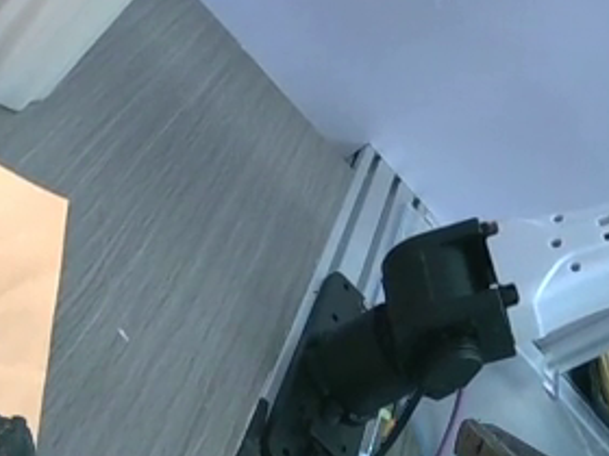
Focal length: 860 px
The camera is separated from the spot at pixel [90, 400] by 17.0 in.
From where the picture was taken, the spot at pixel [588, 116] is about 31.0 in away.
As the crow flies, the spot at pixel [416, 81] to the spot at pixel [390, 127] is 2.1 in.
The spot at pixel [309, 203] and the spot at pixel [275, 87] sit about 4.8 in from each other.
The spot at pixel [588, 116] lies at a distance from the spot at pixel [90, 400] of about 21.3 in.
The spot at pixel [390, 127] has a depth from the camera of 32.5 in.
